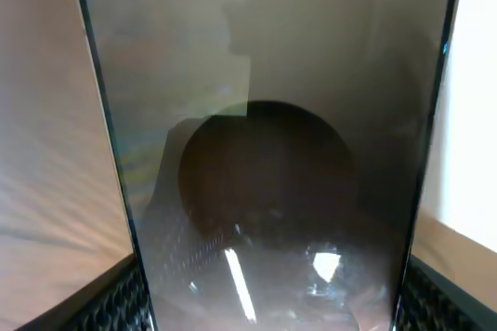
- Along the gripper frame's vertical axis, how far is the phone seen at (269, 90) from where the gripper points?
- up by 6 centimetres
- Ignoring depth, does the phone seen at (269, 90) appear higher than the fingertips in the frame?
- yes
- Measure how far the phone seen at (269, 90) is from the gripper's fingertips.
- 6 centimetres
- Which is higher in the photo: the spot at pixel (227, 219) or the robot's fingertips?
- the spot at pixel (227, 219)
